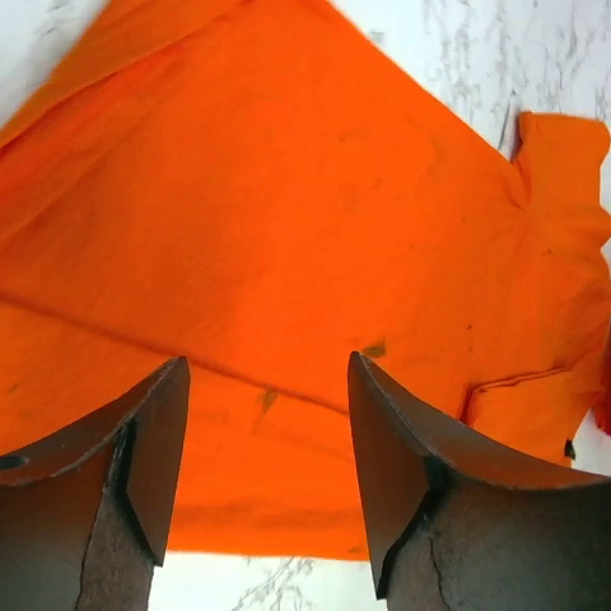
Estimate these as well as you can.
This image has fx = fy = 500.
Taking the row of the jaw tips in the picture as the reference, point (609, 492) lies below it.
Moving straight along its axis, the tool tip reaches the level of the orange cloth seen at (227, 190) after 142 mm.
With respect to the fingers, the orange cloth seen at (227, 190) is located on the left.
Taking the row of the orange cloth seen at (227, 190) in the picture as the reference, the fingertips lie below it.
